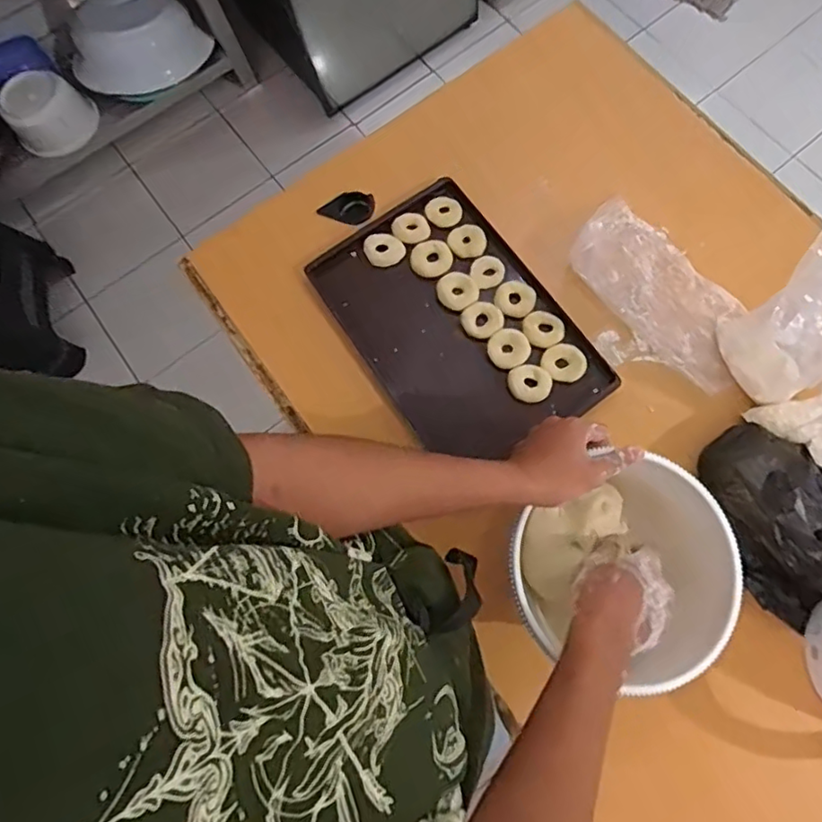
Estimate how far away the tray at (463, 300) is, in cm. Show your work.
Edge pixels: (367, 222), (524, 437)
Real span ≈ 35.7 cm
Span in the image = √((524 - 367)² + (437 - 222)²) = 266 px
Focal length ≈ 590 px
Depth = focal length × real span / span in the image = 590 × 35.7 / 266 = 79.2 cm
